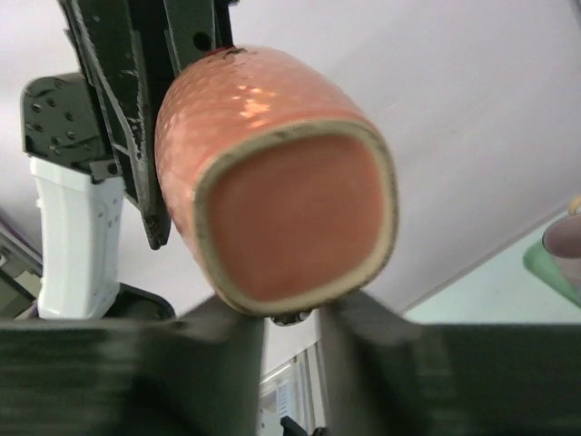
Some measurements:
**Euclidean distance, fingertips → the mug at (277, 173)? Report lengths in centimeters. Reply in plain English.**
The gap is 8.6 centimeters.

